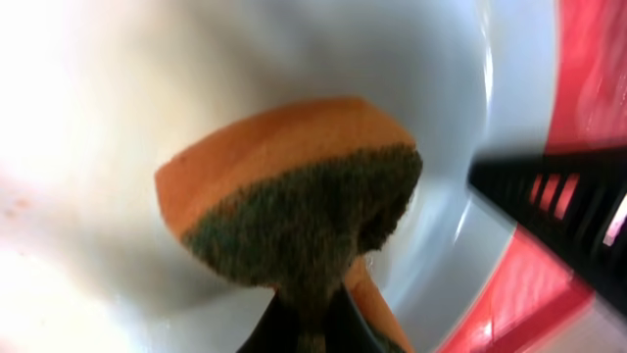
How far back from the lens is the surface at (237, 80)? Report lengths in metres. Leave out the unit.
0.074
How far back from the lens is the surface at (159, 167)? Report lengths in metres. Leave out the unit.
0.073
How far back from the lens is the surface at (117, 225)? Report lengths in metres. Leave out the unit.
0.073
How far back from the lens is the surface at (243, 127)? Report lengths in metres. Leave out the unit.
0.077
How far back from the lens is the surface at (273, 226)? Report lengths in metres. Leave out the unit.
0.075
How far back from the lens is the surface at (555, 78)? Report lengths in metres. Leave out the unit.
0.139
